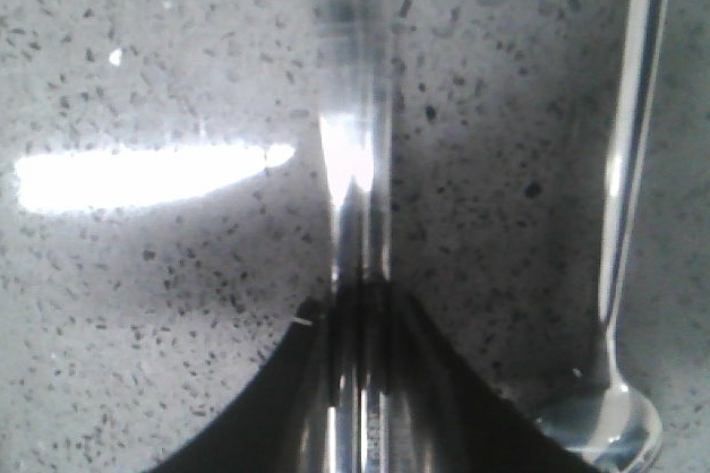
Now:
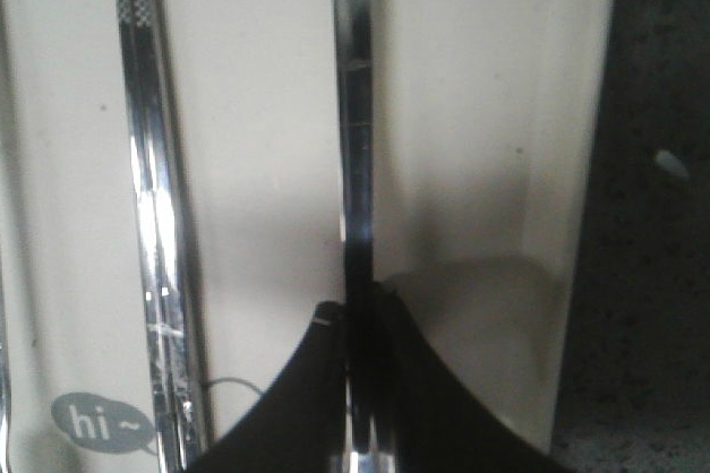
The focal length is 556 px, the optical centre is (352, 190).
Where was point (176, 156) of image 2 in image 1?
out of view
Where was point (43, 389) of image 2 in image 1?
out of view
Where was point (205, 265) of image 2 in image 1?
out of view
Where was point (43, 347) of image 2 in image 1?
out of view
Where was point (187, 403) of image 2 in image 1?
out of view
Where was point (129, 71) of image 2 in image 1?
out of view
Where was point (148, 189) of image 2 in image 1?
out of view
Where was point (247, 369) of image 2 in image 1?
out of view
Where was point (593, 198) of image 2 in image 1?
out of view
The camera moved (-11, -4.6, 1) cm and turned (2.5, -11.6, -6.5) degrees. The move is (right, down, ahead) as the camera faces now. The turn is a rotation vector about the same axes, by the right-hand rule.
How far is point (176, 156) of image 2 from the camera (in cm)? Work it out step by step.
Same point in image 1: out of view, so can't triangulate
Estimated depth ≈ 13.0 cm
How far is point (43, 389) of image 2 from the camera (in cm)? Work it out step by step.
Same point in image 1: out of view, so can't triangulate
Estimated depth ≈ 15.6 cm
